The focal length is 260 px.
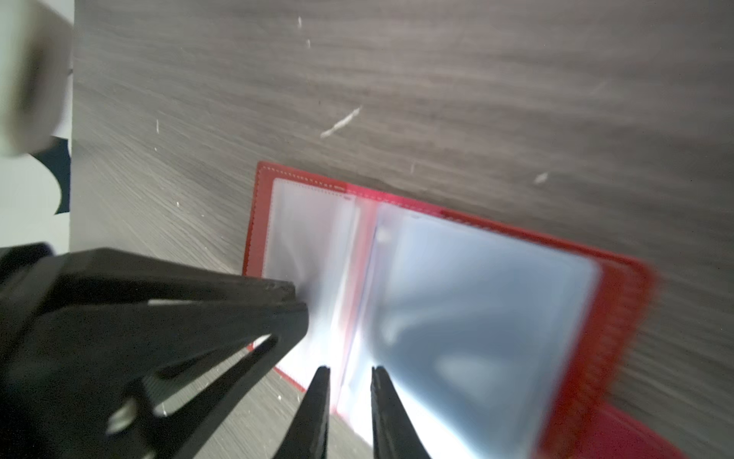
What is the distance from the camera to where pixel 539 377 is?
84mm

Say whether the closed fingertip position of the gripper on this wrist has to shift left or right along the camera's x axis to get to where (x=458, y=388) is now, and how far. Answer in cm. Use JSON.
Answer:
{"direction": "right", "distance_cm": 3.7}

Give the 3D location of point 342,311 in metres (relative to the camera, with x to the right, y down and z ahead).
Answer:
(-0.008, 0.036, 0.122)

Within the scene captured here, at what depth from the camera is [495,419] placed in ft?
0.296

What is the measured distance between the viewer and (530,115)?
81mm

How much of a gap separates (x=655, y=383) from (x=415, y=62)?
0.119 metres

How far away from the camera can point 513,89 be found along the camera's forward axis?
8.3cm

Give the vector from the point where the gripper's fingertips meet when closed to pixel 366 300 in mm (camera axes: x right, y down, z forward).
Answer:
(3, -22, 19)

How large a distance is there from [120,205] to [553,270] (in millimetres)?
365

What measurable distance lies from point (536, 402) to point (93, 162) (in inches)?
18.42

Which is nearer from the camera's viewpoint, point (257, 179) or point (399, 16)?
point (399, 16)

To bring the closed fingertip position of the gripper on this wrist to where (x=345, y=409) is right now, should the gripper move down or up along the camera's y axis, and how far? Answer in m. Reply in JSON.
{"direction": "down", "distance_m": 0.031}

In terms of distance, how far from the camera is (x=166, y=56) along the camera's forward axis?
198 mm

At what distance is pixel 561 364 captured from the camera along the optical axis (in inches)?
3.21

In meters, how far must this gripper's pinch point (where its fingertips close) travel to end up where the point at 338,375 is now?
0.036

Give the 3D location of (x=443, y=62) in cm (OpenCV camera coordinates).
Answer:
(3.1, -5.6, 9.3)

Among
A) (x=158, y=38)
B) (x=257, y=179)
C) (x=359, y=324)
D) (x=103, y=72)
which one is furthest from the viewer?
(x=103, y=72)

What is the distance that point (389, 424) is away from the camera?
6.7 centimetres

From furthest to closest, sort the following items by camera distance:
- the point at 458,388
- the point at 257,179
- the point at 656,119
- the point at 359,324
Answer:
the point at 257,179 > the point at 359,324 > the point at 458,388 > the point at 656,119

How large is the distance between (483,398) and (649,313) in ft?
0.177

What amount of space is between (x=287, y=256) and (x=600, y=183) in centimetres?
12.9

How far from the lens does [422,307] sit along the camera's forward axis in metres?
0.101

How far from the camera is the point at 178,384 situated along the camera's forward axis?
0.095 meters

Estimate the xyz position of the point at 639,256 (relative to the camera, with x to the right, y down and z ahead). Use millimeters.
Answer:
(78, 7, 71)

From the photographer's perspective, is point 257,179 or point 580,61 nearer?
point 580,61

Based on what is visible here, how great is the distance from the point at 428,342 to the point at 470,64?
0.315 ft

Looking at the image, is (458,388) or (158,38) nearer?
(458,388)
